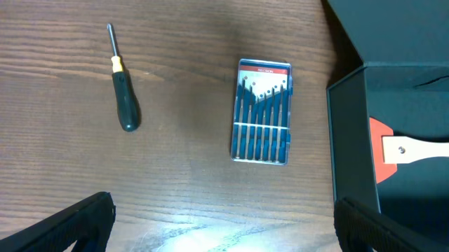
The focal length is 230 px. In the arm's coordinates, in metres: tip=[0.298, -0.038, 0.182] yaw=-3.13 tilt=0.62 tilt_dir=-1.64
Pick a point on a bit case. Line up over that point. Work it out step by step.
Bit case: pixel (264, 92)
Spot straight below the gripper: (215, 178)
Error right in the picture: about 0.061 m
Error up in the picture: about 0.111 m
Picture right, in the arm's axes = (cos(yaw), sin(yaw)) = (cos(-3.13), sin(-3.13)) = (-1.000, -0.012)
Picture up, in the arm's axes = (-sin(yaw), cos(yaw)) = (0.012, -1.000)
Move = error right * picture right + error up * picture up = 0.061 * (-1.000, -0.012) + 0.111 * (0.012, -1.000) = (-0.060, -0.112) m
Target = tip + move = (0.298, -0.038) + (-0.060, -0.112) = (0.238, -0.150) m
Length of the move = sqrt((-0.060)^2 + (-0.112)^2) = 0.127 m
Lined up already (within 0.02 m)? 0.127 >= 0.02, so no
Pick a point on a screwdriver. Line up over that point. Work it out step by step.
Screwdriver: pixel (127, 101)
Spot straight below the gripper: (215, 178)
Error right in the picture: about -0.110 m
Error up in the picture: about 0.091 m
Picture right, in the arm's axes = (cos(yaw), sin(yaw)) = (cos(-3.13), sin(-3.13)) = (-1.000, -0.012)
Picture up, in the arm's axes = (-sin(yaw), cos(yaw)) = (0.012, -1.000)
Move = error right * picture right + error up * picture up = -0.110 * (-1.000, -0.012) + 0.091 * (0.012, -1.000) = (0.111, -0.090) m
Target = tip + move = (0.298, -0.038) + (0.111, -0.090) = (0.409, -0.128) m
Length of the move = sqrt(0.111^2 + (-0.090)^2) = 0.143 m
Lined up already (within 0.02 m)? 0.143 >= 0.02, so no
